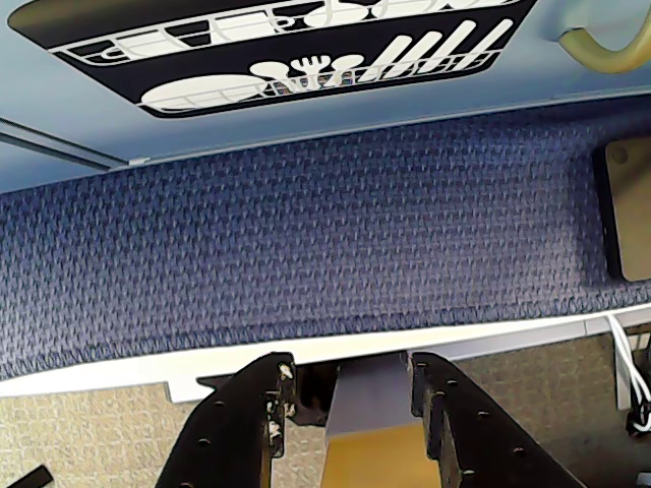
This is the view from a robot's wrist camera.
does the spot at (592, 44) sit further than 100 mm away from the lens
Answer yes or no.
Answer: yes
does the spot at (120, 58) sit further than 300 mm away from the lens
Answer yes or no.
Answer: no
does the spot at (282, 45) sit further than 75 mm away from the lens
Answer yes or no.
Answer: yes
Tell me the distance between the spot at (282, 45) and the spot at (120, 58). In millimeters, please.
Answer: 44 mm
